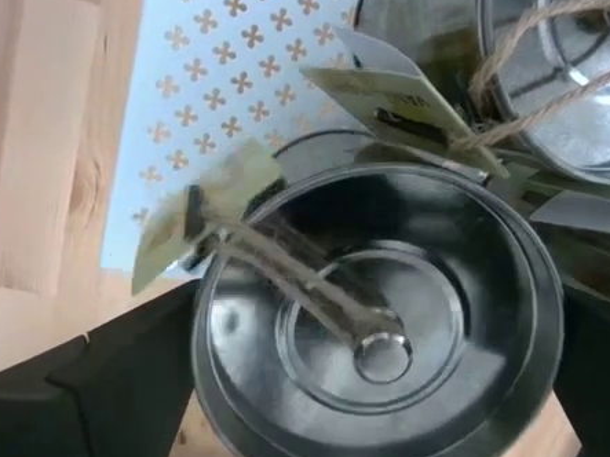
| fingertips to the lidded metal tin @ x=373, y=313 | 2.1 centimetres. |
